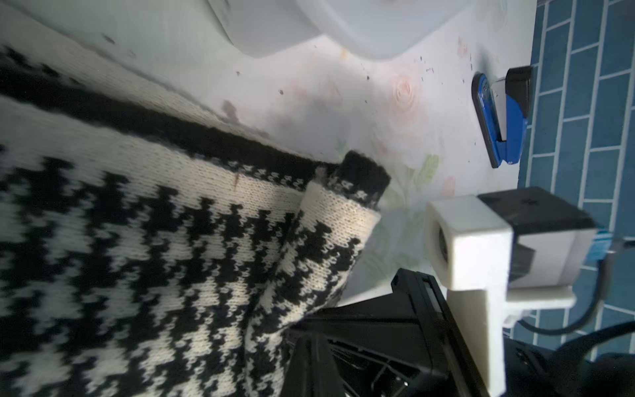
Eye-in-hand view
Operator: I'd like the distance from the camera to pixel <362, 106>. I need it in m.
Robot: ~0.202 m
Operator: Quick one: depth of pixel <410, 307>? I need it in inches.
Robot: ~5.8 in
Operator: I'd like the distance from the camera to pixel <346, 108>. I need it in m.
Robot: ~0.191 m
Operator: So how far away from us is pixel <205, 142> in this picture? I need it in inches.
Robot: ~4.8 in
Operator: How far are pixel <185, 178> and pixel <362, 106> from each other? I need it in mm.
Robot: ~159 mm
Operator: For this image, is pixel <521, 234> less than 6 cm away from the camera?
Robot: no
